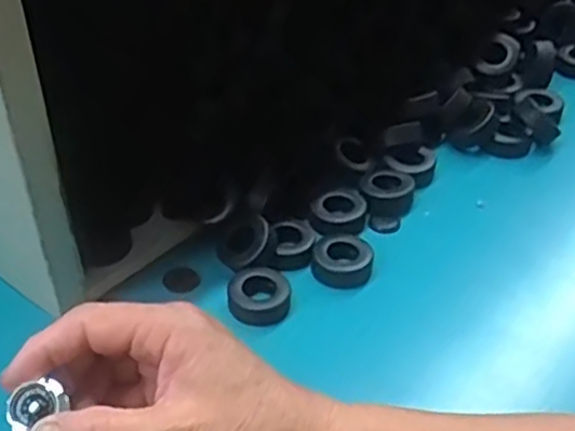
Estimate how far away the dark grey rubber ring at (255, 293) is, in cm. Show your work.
Opposite edges: (227, 297), (291, 297)
Real span: about 3.8 cm
Apparent span = 291 - 227 = 64 px
Focal length: about 750 px
Distance = focal length * real span / apparent span = 750 * 3.8 / 64 = 44.5 cm
